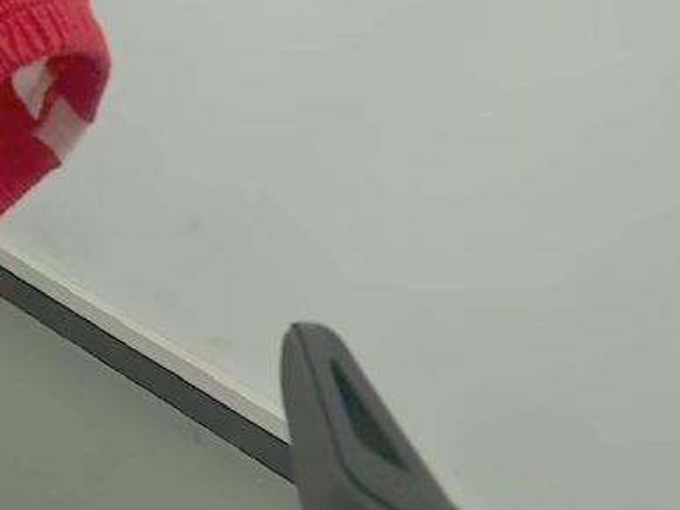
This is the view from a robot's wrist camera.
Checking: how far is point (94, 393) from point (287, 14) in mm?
It comes to 452 mm.
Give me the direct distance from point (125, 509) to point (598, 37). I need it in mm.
Approximately 555 mm.
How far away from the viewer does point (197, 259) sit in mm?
I'd say 873 mm.
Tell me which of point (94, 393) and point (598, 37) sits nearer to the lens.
Point (598, 37), it seems.
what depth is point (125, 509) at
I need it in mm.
Around 785 mm.
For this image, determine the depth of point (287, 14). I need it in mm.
Roughly 770 mm.
